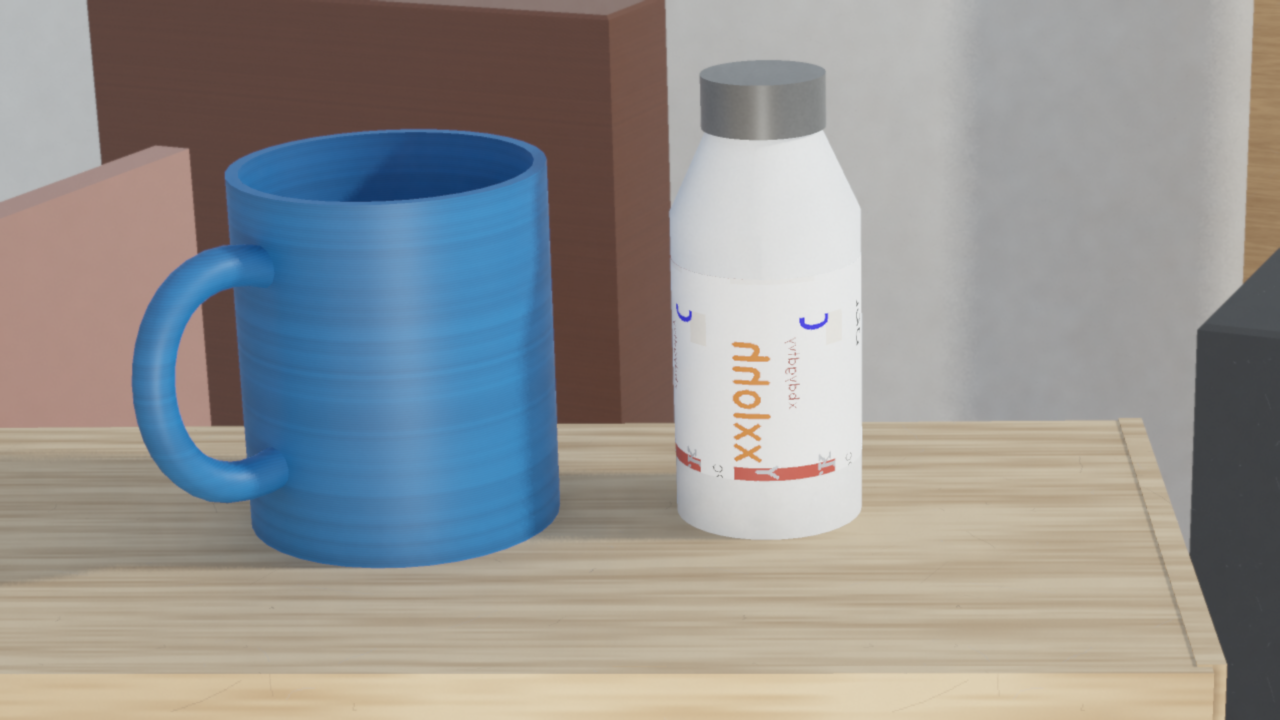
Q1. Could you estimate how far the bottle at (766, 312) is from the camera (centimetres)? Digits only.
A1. 64.3

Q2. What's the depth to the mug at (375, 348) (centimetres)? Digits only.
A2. 63.4

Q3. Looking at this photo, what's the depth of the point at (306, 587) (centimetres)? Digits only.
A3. 64.0

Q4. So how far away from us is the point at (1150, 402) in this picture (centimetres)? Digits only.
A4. 341.6

